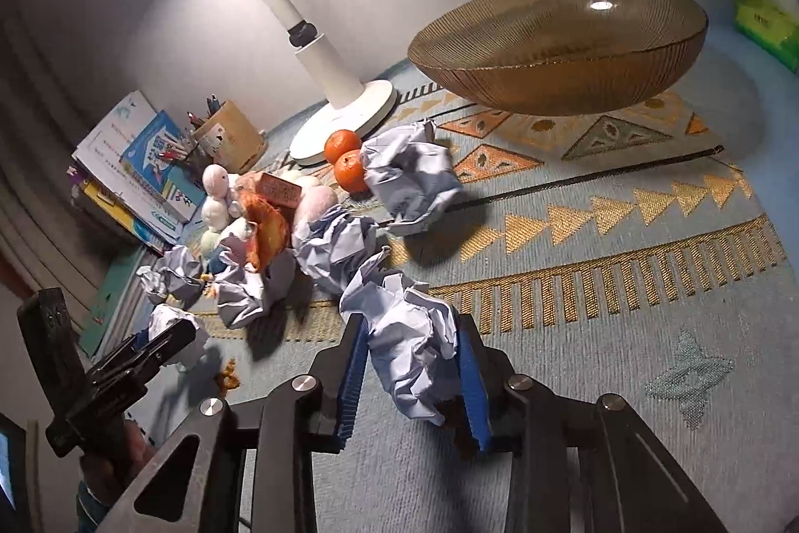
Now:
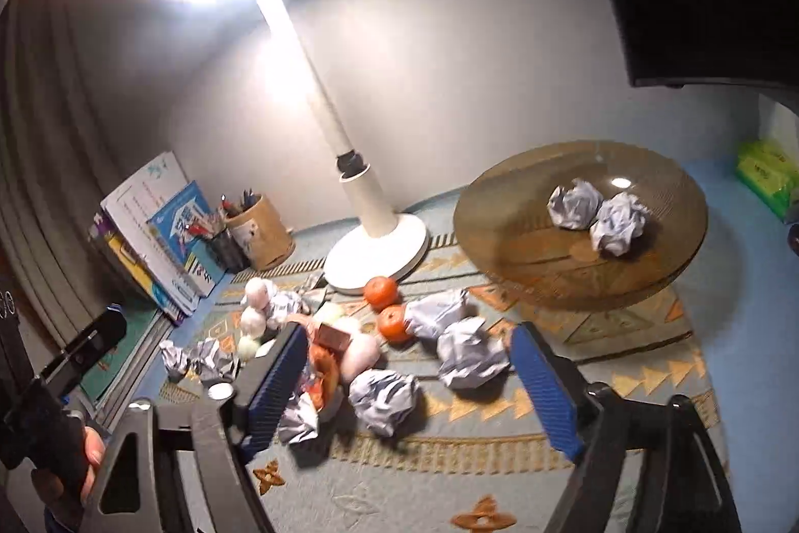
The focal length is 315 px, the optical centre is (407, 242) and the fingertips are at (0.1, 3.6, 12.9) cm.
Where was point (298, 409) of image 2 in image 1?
[244, 282]
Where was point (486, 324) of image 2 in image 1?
[461, 153]
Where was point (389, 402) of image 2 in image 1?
[335, 244]
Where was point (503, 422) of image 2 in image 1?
[490, 260]
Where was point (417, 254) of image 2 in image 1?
[382, 108]
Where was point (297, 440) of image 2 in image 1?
[241, 319]
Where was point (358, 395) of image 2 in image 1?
[299, 241]
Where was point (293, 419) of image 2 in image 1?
[234, 291]
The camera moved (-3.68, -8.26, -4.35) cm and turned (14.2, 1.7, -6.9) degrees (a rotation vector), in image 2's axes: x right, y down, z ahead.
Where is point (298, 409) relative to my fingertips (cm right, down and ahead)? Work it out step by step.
Same point in image 1: (244, 282)
Lens distortion: large, but it has little effect on this depth
With the camera's turn undone = (244, 282) rotated by (-14.2, -1.7, 6.9) degrees = (213, 344)
Parallax in x = 213 - 298 = -85 px
Pixels from centre = 213 - 407 = -194 px
Depth = (focal length · move right - pixels from centre · move ahead) / parallax = (315 · (-3.68) - (-194) · (-4.35)) / (-85) = (-1159.2 - 843.9) / (-85) = -2003.1 / (-85) = 23.6 cm
Right of the camera ≈ -9.5 cm
Down from the camera ≈ 14.6 cm
From the fingertips = (right, down, depth) - fingertips = (-9.5, 14.6, 23.6) - (0.1, 3.6, 12.9) = (-9.6, 11.0, 10.7) cm
Would the fingertips close on that exact spot? no
